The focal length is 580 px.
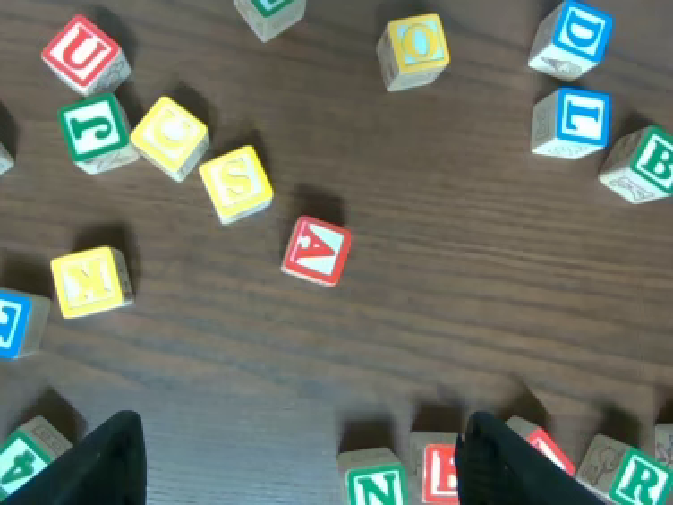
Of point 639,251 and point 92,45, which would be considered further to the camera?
point 639,251

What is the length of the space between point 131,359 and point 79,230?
0.076 m

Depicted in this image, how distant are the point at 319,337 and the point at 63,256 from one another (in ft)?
0.482

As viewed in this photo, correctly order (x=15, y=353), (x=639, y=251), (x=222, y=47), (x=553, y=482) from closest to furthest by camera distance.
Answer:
(x=553, y=482), (x=15, y=353), (x=222, y=47), (x=639, y=251)

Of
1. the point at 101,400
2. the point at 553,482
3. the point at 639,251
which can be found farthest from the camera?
the point at 639,251

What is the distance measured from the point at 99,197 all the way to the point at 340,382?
0.168 meters

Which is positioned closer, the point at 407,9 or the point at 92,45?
the point at 92,45

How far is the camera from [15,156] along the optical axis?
0.307m

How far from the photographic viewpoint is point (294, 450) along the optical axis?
0.319m

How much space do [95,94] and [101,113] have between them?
2.3cm

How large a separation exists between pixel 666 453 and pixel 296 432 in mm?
211

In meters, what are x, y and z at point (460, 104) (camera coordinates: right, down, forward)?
(0.073, -0.087, 0.348)

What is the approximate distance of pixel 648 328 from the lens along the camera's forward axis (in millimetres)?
356

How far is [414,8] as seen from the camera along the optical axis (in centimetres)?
34.8

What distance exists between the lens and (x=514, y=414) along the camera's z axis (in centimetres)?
33.9

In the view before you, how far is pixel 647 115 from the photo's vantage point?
14.41 inches

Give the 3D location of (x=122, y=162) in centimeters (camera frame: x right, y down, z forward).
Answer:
(-11.7, -4.9, 30.9)

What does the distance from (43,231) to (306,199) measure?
14.6cm

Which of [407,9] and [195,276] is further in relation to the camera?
[407,9]

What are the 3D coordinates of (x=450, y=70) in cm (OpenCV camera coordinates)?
(6.7, -10.8, 34.8)

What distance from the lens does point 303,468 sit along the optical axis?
1.046 ft

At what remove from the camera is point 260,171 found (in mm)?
297

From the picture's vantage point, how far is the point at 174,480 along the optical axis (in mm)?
308
